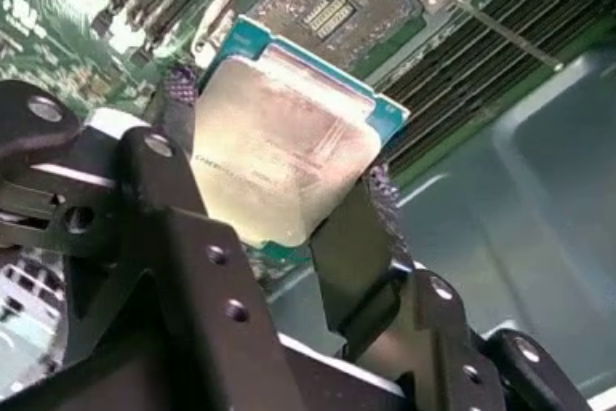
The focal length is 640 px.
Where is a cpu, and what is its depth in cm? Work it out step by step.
Position in the image: (285, 152)
Edges: (196, 98), (349, 189)
Apparent size = √((349 − 196)² + (189 − 98)²) = 178 px
Physical size ≈ 4.2 cm
Depth = focal length × physical size ÷ apparent size = 640 × 4.2 ÷ 178 = 15.1 cm
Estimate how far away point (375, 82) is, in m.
0.277
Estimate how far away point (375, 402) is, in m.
0.088
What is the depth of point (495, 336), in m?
0.115
